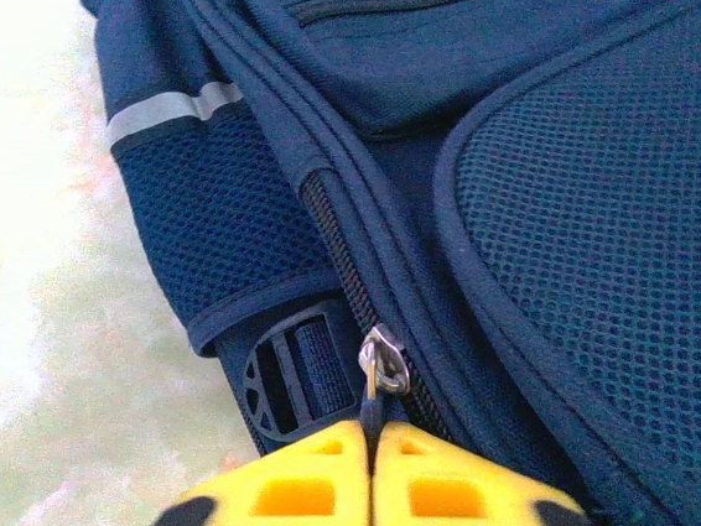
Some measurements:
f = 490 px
How long would a straight line from the silver zipper slider near (385, 364) to pixel (561, 318) be, in cm? Answer in a sentence.
Answer: Between the silver zipper slider near (385, 364) and pixel (561, 318), the distance is 3.5 centimetres.
How long would a straight line from pixel (65, 254) to pixel (109, 394) be, in cm? Answer in a sentence.
Answer: Between pixel (65, 254) and pixel (109, 394), the distance is 5.8 centimetres.
How long would a straight line from pixel (597, 287) to pixel (68, 281) be, in cm? Answer in a sentence.
Answer: Between pixel (597, 287) and pixel (68, 281), the distance is 18.1 centimetres.
